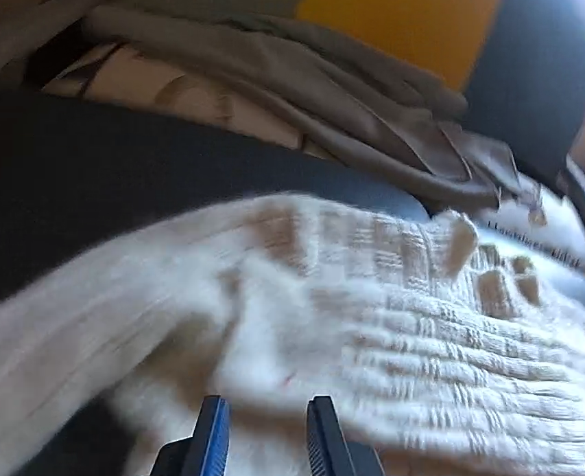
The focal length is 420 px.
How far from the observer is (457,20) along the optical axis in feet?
2.491

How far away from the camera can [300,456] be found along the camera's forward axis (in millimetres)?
162

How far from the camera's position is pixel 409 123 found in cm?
72.3

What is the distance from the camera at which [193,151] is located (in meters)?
0.327

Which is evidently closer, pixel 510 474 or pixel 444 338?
pixel 510 474

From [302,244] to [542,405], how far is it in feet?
0.616

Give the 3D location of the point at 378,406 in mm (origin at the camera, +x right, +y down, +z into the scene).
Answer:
(41, 77, 182)

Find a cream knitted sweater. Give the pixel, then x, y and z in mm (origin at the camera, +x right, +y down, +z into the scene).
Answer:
(413, 359), at (66, 64, 214)

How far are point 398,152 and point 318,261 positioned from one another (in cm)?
45.0

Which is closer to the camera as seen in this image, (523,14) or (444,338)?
(444,338)

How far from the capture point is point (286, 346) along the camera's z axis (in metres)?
0.193

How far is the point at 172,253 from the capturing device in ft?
0.699

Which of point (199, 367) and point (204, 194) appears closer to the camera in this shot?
point (199, 367)

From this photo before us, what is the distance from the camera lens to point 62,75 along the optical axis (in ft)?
1.747

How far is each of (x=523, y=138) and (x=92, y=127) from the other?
92.1 cm

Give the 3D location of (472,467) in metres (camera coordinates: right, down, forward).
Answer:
(0.094, 0.112, 0.177)

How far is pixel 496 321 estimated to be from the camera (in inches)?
10.39

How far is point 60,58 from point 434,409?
73.6 centimetres
